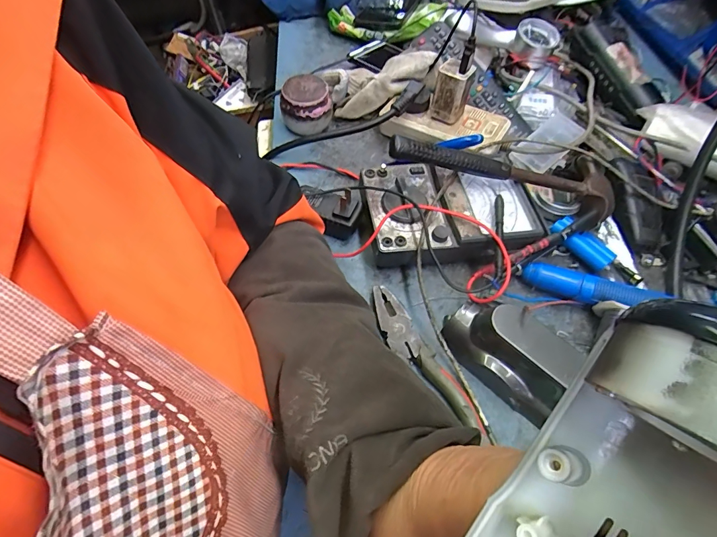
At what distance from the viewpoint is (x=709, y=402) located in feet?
0.286

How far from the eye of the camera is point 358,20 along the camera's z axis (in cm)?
61.3

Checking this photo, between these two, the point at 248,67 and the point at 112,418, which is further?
the point at 248,67

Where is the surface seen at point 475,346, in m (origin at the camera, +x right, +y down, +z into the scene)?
(0.100, 0.067, 0.337)

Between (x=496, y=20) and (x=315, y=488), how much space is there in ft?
2.218

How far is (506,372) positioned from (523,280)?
12.0 centimetres

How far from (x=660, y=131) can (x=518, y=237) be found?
27.3 centimetres

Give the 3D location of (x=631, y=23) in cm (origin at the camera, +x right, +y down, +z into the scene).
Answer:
(44.8, -40.3, 65.1)

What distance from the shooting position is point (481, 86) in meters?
0.502

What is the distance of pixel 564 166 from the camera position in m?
0.480

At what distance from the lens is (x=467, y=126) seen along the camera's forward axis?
1.558 ft

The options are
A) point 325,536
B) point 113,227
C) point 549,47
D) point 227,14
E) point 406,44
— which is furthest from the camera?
point 227,14

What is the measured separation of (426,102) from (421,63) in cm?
4.6

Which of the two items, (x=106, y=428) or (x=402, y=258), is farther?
(x=402, y=258)

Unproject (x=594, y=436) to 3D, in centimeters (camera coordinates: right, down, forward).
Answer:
(8.1, 5.7, 13.5)

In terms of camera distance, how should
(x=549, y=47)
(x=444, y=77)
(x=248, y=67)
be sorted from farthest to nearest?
(x=248, y=67), (x=549, y=47), (x=444, y=77)

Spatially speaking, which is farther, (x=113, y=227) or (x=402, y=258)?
(x=402, y=258)

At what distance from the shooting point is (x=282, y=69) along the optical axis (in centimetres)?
58.1

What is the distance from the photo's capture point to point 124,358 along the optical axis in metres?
0.142

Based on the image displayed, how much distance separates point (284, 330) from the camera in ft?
0.800

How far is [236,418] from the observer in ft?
0.601

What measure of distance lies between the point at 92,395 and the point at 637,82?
0.651 metres

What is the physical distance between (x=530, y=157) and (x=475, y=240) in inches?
6.53
